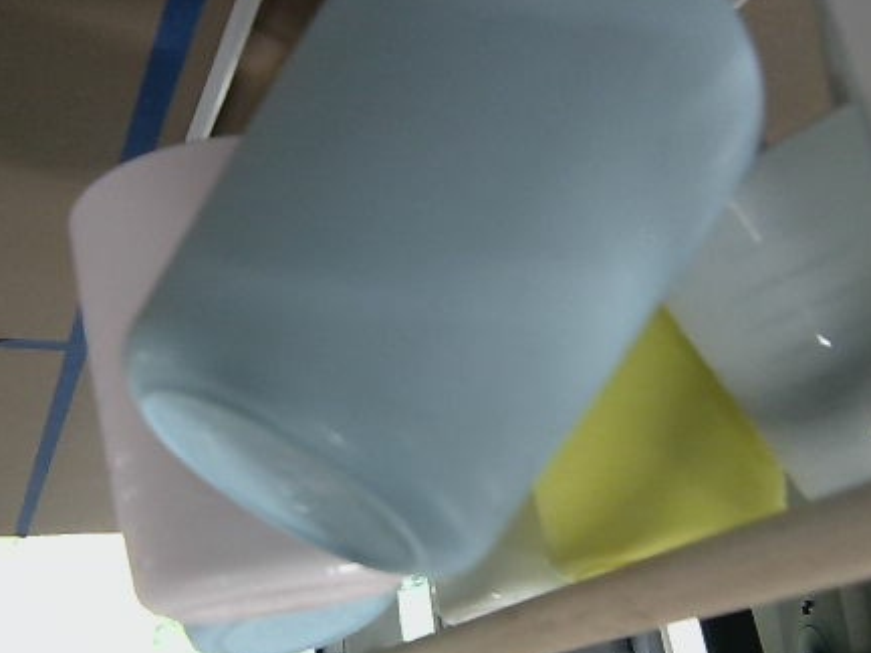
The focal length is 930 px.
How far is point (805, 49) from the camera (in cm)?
30.0
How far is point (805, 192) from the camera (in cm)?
15.4
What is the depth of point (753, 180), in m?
0.157
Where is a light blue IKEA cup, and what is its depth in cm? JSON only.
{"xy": [507, 127], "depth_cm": 11.8}
